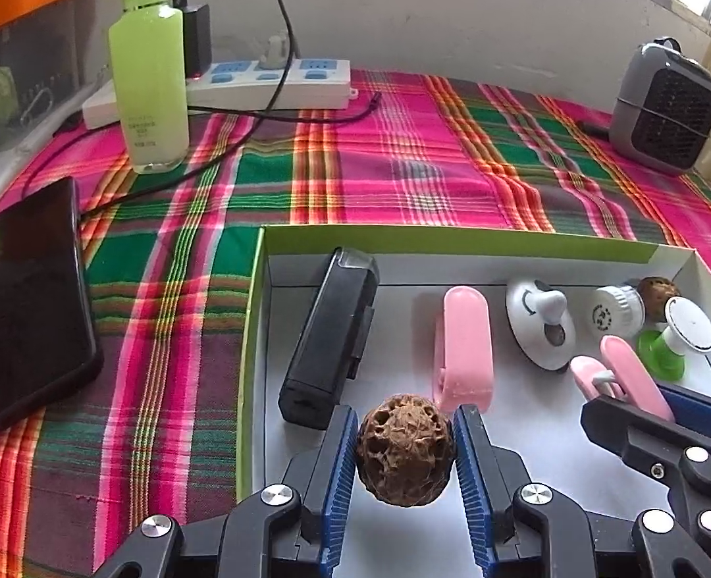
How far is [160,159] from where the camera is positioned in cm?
24.1

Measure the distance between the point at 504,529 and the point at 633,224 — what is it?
0.879ft

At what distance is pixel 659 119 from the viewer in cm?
28.8

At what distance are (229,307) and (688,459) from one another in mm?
178

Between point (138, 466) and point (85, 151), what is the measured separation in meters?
0.280

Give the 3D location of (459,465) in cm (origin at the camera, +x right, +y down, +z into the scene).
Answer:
(2.6, 4.6, 9.6)

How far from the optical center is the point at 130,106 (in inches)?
8.21

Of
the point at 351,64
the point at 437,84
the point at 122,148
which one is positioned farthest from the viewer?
the point at 351,64

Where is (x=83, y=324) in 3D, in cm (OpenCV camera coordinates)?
(-12.1, 1.4, 15.1)

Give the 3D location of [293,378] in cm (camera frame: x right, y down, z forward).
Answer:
(-1.9, 2.7, 12.1)

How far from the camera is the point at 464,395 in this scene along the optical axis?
0.432 ft

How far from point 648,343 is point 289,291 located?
18.0cm

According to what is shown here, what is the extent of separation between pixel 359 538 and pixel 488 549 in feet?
0.204

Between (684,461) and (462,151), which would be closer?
(684,461)

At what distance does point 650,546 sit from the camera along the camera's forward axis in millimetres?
48

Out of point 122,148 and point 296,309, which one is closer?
point 296,309

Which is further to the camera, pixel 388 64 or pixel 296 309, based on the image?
pixel 388 64

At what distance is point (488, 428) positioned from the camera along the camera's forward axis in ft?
0.460

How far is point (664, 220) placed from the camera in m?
0.263

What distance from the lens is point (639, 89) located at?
0.283 m

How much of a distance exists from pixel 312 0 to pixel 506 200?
0.374 metres

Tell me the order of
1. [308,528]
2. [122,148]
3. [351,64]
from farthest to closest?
[351,64] > [122,148] > [308,528]

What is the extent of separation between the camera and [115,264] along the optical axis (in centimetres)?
18.7
